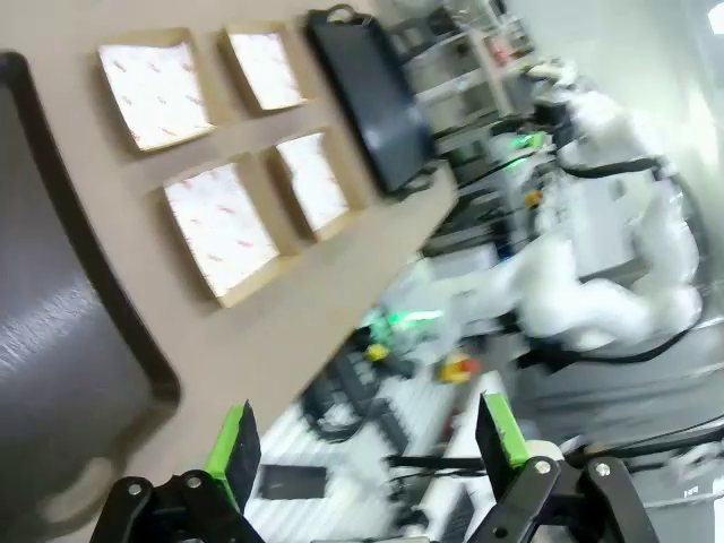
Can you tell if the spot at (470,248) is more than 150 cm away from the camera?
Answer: yes
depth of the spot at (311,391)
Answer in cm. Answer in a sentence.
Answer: That's 69.5 cm.
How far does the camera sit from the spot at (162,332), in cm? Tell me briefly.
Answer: About 36.4 cm from the camera.
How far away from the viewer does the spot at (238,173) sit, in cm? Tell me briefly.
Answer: Roughly 47.0 cm from the viewpoint.
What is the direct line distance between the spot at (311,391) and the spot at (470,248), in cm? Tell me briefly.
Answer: Estimated: 204.1 cm.
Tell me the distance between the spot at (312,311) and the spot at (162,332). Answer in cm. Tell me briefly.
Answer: About 21.6 cm, straight-line.
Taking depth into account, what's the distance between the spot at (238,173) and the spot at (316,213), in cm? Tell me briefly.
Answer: Best guess: 13.7 cm.
